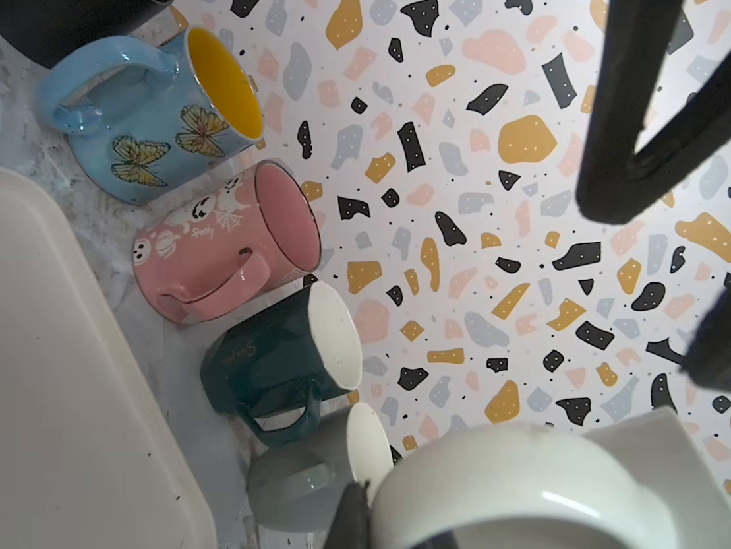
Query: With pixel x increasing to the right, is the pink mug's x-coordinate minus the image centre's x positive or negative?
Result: negative
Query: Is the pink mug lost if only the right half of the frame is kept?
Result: yes
